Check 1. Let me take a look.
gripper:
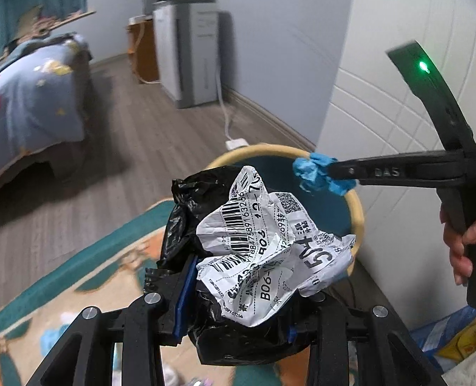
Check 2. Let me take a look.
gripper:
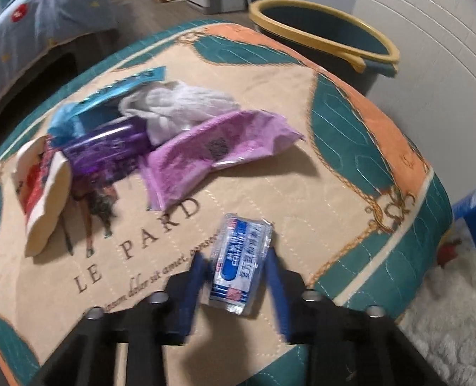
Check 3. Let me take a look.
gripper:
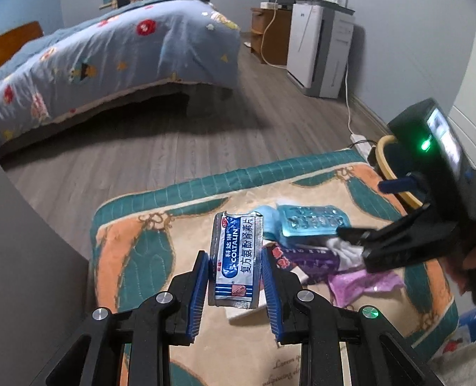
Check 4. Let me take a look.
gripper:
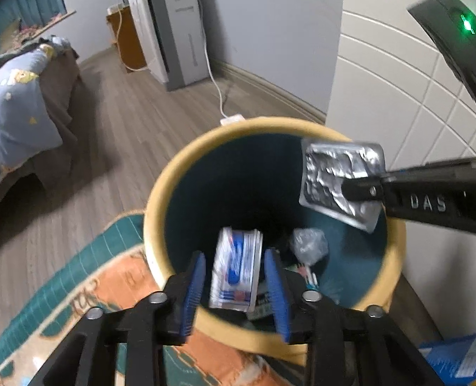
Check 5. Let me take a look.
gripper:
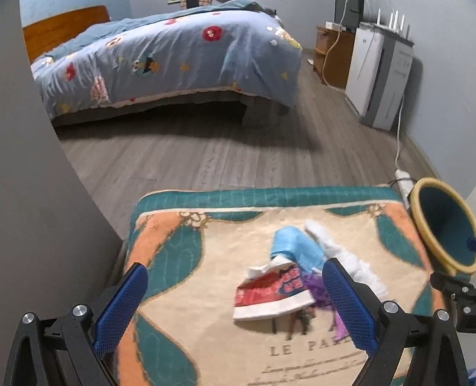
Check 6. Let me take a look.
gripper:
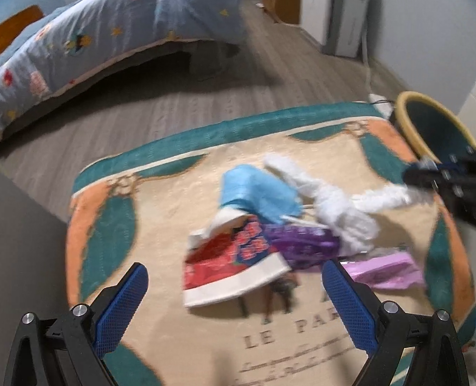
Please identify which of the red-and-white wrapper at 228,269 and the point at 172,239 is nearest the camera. The red-and-white wrapper at 228,269
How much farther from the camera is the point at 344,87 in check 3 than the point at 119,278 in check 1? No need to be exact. 899 mm
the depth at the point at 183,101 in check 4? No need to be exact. 846 mm
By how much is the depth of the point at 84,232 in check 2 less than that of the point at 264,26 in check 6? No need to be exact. 1072 mm
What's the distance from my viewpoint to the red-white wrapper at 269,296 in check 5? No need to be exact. 242 mm
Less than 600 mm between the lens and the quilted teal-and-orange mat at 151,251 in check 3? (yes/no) Yes
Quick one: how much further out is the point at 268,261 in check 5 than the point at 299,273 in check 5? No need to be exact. 57 mm
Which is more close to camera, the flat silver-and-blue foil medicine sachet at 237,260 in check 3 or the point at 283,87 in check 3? The flat silver-and-blue foil medicine sachet at 237,260 in check 3
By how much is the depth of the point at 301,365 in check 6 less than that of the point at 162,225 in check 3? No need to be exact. 145 mm
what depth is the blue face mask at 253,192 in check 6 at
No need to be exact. 208 mm
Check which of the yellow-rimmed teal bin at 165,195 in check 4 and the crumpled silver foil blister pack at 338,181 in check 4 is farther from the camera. The yellow-rimmed teal bin
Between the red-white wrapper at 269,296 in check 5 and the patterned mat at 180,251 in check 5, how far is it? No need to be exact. 147 mm
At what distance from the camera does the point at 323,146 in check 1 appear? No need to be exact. 520 mm
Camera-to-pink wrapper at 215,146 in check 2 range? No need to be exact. 143 mm
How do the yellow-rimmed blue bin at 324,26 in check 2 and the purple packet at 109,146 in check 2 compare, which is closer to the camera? The purple packet
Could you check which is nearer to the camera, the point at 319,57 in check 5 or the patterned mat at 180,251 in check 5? The patterned mat at 180,251 in check 5
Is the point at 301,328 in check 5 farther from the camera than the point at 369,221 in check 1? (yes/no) No
